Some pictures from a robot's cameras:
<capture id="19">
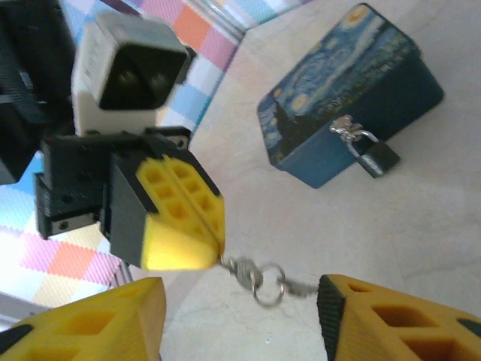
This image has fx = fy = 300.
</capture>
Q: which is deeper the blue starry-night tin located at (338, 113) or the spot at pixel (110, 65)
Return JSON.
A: {"answer": "blue starry-night tin located at (338, 113)"}
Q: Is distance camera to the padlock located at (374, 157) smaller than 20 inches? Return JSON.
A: {"answer": true}
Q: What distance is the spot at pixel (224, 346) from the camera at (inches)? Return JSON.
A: {"answer_in": 14.8}
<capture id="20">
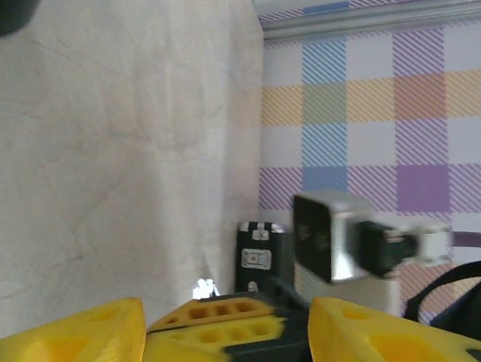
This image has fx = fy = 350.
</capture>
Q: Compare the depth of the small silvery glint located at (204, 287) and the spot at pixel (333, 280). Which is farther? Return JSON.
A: {"answer": "small silvery glint located at (204, 287)"}
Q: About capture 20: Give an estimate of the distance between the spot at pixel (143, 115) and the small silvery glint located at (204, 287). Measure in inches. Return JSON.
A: {"answer_in": 8.3}
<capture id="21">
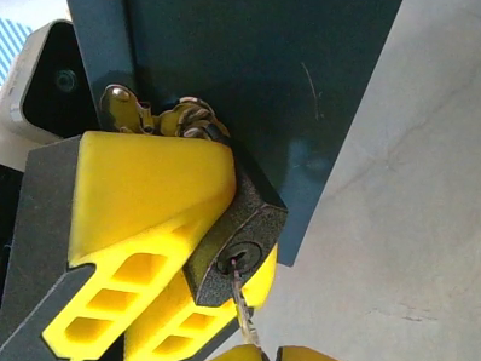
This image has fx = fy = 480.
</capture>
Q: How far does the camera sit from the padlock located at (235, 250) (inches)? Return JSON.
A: {"answer_in": 4.1}
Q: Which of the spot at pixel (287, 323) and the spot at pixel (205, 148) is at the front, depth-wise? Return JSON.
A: {"answer": "spot at pixel (205, 148)"}
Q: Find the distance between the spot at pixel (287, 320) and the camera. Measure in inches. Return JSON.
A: {"answer_in": 10.2}
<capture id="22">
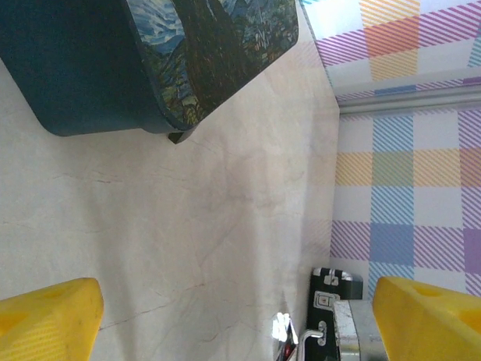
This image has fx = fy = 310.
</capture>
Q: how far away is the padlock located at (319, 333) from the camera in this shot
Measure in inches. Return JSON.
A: {"answer_in": 18.9}
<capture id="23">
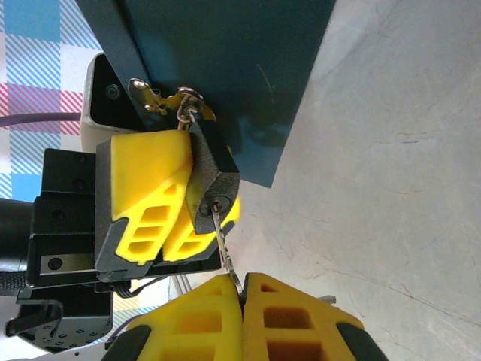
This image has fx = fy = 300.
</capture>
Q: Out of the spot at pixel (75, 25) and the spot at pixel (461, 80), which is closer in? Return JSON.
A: {"answer": "spot at pixel (461, 80)"}
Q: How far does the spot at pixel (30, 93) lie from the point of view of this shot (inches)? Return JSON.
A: {"answer_in": 22.4}
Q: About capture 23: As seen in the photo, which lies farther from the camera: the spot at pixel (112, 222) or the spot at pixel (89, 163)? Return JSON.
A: {"answer": "spot at pixel (89, 163)"}
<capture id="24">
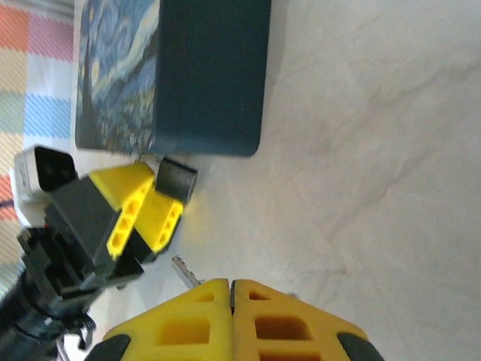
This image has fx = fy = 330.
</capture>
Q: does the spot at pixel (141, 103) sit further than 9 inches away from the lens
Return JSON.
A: {"answer": false}
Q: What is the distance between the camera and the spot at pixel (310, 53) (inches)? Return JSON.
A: {"answer_in": 7.2}
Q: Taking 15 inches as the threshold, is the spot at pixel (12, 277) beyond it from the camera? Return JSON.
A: {"answer": true}
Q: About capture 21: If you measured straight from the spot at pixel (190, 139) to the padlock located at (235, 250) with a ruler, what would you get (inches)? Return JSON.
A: {"answer_in": 1.1}
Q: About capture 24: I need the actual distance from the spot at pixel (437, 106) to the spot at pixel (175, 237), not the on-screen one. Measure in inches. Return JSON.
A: {"answer_in": 9.0}
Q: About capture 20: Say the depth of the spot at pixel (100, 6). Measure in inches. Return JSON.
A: {"answer_in": 8.4}
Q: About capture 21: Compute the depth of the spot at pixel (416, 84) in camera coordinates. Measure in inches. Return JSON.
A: {"answer_in": 8.2}
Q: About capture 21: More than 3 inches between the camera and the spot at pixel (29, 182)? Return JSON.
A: {"answer": true}
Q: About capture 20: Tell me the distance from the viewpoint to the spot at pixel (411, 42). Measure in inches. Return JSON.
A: {"answer_in": 27.3}
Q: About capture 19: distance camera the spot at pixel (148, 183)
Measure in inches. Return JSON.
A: {"answer_in": 6.0}
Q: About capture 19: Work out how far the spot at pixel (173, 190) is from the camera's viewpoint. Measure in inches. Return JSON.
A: {"answer_in": 6.2}
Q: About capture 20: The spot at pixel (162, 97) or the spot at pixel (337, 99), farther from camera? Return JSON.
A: {"answer": "spot at pixel (337, 99)"}
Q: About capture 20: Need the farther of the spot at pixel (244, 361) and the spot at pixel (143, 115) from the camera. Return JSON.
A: {"answer": "spot at pixel (143, 115)"}
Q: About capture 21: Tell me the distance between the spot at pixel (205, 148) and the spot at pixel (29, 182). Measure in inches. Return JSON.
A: {"answer_in": 2.0}
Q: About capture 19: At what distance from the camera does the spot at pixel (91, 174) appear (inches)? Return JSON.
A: {"answer_in": 6.5}
